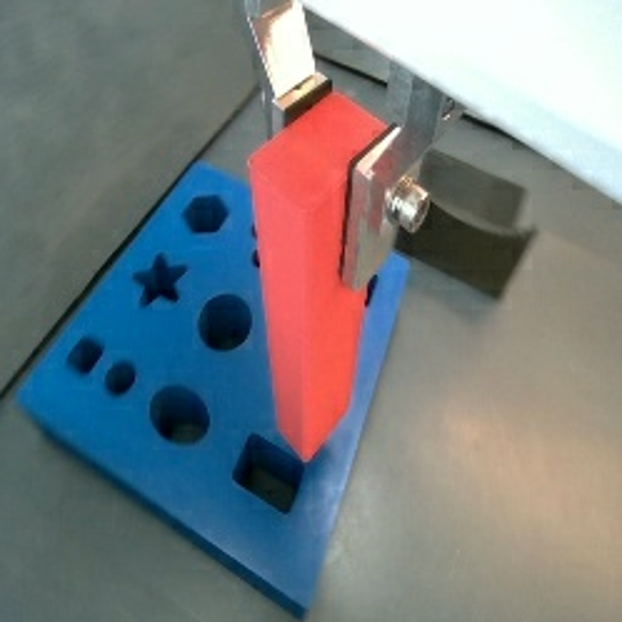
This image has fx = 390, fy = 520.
From the viewpoint, pixel (23, 328) is farther than pixel (365, 133) by approximately 20.1 cm.
Of pixel (111, 76) and pixel (251, 585), the one nearer the lens is pixel (251, 585).
Straight-line distance, pixel (543, 213) to pixel (23, 328): 55.3 cm.
A string stretched from pixel (500, 583) to pixel (423, 328) would measure 17.0 cm.
Pixel (543, 213) appears at a camera distance of 47.1 cm.
